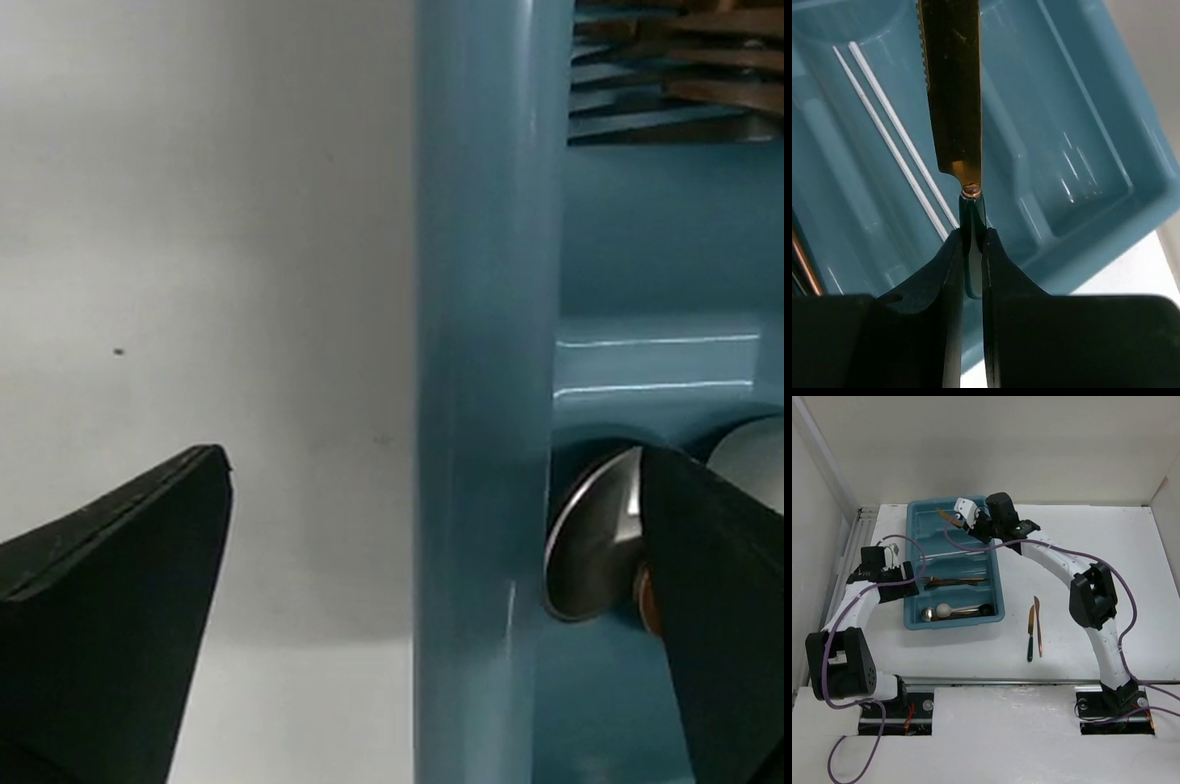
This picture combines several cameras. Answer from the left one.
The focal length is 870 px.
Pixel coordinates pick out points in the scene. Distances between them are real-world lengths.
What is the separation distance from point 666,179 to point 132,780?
0.17 metres

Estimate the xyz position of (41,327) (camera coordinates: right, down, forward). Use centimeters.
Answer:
(-8.0, -1.5, 20.4)

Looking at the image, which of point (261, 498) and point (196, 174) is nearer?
point (196, 174)

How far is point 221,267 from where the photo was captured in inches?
8.06

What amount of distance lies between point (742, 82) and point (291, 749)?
0.21 metres

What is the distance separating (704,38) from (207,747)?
22.5 cm

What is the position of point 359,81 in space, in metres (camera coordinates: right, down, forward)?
(-0.007, -0.070, 0.194)

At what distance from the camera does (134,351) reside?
8.23 inches

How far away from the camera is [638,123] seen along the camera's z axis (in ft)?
0.64

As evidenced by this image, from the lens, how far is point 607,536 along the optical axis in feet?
0.70

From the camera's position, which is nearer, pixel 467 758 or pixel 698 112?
pixel 467 758

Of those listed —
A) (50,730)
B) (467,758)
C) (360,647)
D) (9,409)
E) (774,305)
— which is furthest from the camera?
(360,647)

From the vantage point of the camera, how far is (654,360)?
171 mm

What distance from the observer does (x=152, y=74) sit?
0.618 ft

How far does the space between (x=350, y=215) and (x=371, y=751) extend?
0.518 feet

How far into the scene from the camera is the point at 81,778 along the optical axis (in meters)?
0.10

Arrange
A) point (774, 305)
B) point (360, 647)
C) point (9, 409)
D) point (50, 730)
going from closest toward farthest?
point (50, 730)
point (774, 305)
point (9, 409)
point (360, 647)

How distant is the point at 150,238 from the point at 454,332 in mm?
104

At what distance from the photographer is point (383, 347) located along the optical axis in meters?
0.22

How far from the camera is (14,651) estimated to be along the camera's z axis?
3.30 inches

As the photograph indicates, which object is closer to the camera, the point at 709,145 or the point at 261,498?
the point at 709,145

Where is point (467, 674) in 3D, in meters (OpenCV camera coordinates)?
(0.012, 0.046, 0.141)

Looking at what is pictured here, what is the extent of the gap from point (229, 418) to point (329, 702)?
9.2 cm
